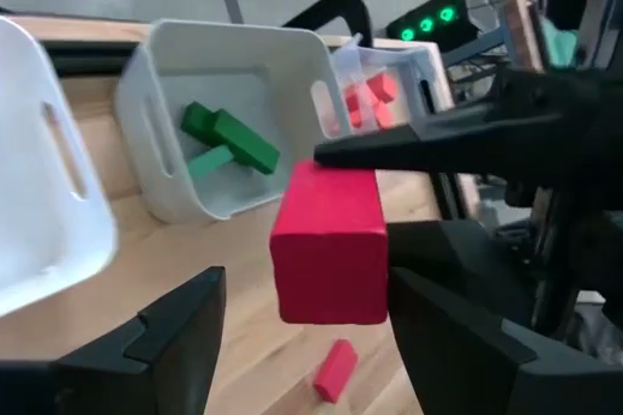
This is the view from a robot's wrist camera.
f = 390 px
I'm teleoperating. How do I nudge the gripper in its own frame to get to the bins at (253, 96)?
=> Left 3.6cm, up 3.8cm, forward 32.5cm
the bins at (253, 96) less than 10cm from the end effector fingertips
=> No
